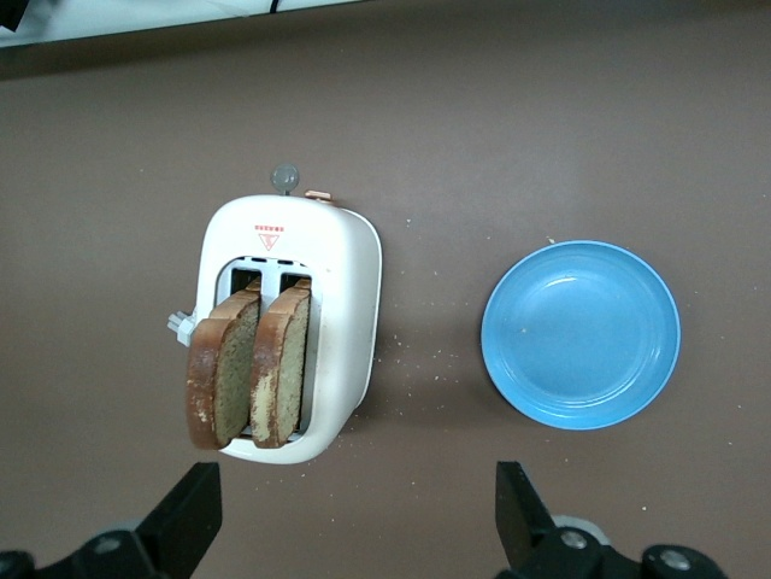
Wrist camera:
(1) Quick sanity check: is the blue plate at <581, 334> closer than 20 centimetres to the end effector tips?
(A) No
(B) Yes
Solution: A
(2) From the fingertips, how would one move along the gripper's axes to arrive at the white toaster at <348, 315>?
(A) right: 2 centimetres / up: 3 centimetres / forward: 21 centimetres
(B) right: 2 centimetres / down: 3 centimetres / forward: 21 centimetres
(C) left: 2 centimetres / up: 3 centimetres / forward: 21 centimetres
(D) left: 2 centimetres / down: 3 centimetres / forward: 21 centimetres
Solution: C
